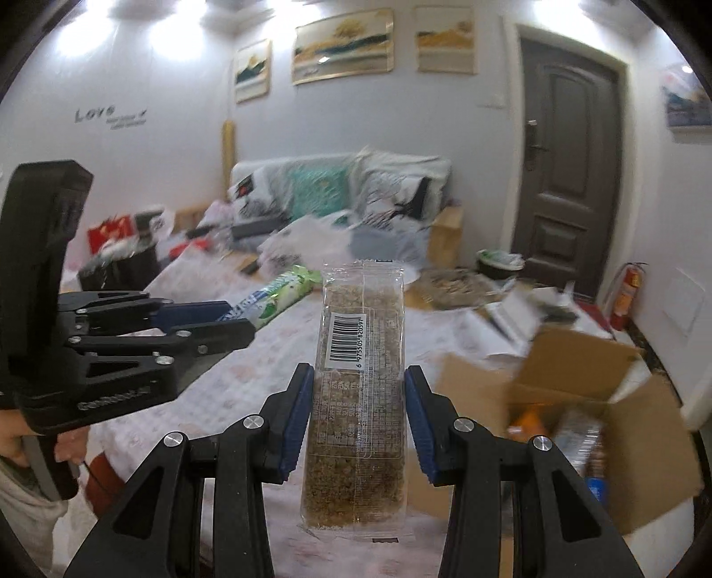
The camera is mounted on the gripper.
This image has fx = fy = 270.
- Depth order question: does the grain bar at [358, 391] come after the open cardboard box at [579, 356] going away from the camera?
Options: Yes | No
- No
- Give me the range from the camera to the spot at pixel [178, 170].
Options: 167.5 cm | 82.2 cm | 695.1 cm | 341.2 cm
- 167.5 cm
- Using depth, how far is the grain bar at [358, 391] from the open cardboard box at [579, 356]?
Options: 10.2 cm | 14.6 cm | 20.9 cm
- 20.9 cm
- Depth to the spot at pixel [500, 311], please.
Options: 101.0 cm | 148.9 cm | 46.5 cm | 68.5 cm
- 46.5 cm
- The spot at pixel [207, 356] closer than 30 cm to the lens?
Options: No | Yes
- Yes
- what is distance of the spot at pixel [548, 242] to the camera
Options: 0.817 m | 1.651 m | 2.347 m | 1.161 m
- 1.651 m
